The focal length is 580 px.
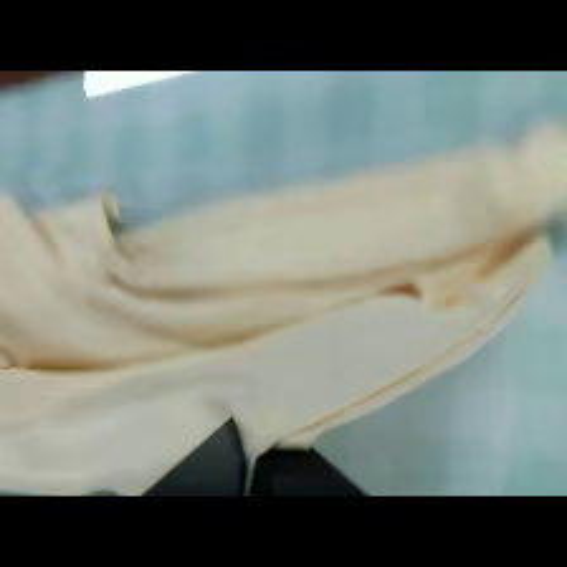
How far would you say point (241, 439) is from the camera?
17.5cm

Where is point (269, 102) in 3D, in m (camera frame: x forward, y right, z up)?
(0.485, 0.020, 0.178)

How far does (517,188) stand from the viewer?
385 millimetres

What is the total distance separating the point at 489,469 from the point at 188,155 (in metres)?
0.35

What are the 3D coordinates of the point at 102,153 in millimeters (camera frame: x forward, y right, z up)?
(577, -143, 161)

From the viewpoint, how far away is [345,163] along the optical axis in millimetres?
447

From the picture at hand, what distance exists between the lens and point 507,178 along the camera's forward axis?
0.39 m

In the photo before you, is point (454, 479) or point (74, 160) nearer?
point (454, 479)

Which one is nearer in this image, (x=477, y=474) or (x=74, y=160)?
(x=477, y=474)

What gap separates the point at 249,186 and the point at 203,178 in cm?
4.9

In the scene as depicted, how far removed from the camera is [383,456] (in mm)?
431

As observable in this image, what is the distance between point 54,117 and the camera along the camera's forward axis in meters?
0.62

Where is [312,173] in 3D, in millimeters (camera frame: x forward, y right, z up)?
(461, 53, 113)

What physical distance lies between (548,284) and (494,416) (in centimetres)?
9.5

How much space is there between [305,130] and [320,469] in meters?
0.37

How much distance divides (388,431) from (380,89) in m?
0.26

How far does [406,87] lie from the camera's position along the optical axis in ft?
1.41

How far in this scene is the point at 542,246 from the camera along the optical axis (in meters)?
0.38

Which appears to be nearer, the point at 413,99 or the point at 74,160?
the point at 413,99

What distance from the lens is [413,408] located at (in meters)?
0.42

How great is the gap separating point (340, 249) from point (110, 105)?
30.8cm
